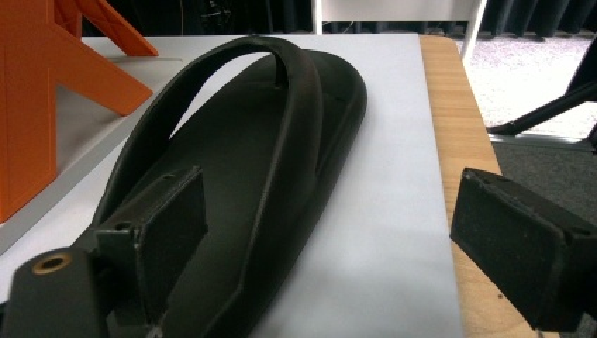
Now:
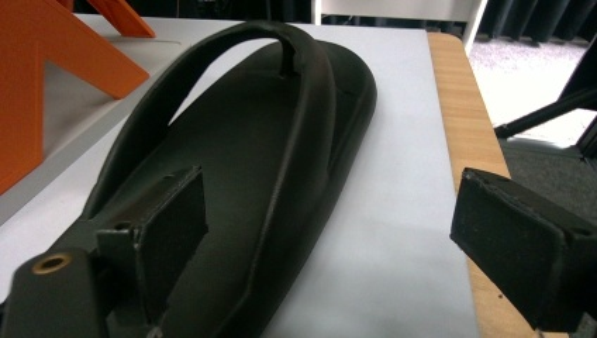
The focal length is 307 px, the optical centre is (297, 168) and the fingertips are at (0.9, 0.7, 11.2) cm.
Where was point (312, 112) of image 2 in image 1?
[299, 120]
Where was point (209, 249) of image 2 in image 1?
[206, 251]
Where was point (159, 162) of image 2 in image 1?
[162, 173]
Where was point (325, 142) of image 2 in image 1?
[313, 147]
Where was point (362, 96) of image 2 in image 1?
[352, 101]
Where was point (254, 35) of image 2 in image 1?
[248, 50]
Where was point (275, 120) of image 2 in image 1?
[269, 129]
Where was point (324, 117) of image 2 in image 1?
[311, 124]
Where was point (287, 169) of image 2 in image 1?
[275, 173]
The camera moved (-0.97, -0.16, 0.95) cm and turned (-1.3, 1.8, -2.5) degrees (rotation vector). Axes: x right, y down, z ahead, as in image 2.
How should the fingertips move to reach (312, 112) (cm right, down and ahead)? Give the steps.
Match in image 1: (299, 120)
Lens distortion: small
Without the rotation = (299, 120) rotated by (1.3, -1.8, 2.5) degrees = (292, 113)
Disparity in x = 292 - 312 = -20 px
Pixels from centre = 292 - 297 = -5 px
Depth = (focal length * move right - pixels from centre * move ahead) / disparity = (307 * (-0.97) - (-5) * 0.95) / (-20) = (-297.79 - (-4.75)) / (-20) = -293.04 / (-20) = 14.7 cm
Right of the camera = (x - centre x) * depth / focal length = (312 - 297) * 14.7 / 307 = 0.7 cm
Down from the camera = (y - centre y) * depth / focal length = (112 - 168) * 14.7 / 307 = -2.7 cm
Offset = (right, down, depth) - fingertips = (0.7, -2.7, 14.7) - (0.9, 0.7, 11.2) = (-0.2, -3.4, 3.5) cm
Between the fingers? no
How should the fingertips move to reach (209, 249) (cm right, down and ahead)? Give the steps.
Match in image 1: (206, 251)
Lens distortion: small
Without the rotation = (206, 251) rotated by (1.3, -1.8, 2.5) degrees = (193, 240)
Disparity in x = 193 - 209 = -16 px
Pixels from centre = 193 - 297 = -104 px
Depth = (focal length * move right - pixels from centre * move ahead) / disparity = (307 * (-0.97) - (-104) * 0.95) / (-16) = (-297.79 - (-98.8)) / (-16) = -198.99 / (-16) = 12.4 cm
Right of the camera = (x - centre x) * depth / focal length = (209 - 297) * 12.4 / 307 = -3.6 cm
Down from the camera = (y - centre y) * depth / focal length = (249 - 168) * 12.4 / 307 = 3.3 cm
Offset = (right, down, depth) - fingertips = (-3.6, 3.3, 12.4) - (0.9, 0.7, 11.2) = (-4.5, 2.6, 1.2) cm
Between the fingers? no
